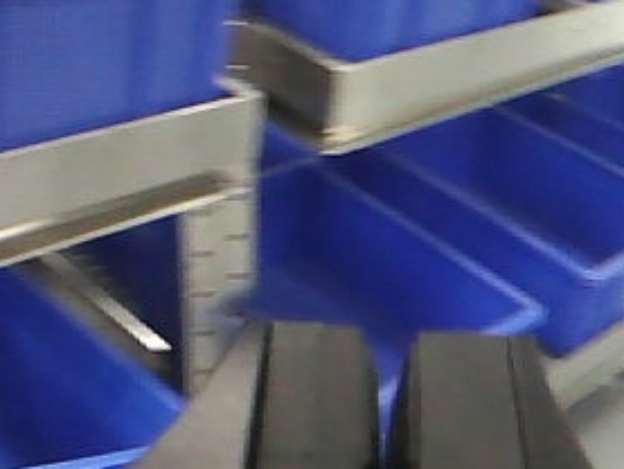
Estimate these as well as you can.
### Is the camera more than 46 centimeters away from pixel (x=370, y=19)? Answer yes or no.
yes

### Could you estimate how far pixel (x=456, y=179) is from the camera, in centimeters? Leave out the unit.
222.9

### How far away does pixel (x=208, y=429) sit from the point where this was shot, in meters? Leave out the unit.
0.101

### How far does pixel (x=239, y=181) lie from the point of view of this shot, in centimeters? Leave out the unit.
95.0

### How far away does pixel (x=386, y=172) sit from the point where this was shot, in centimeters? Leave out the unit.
193.9

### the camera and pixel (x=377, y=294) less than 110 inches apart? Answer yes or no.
yes

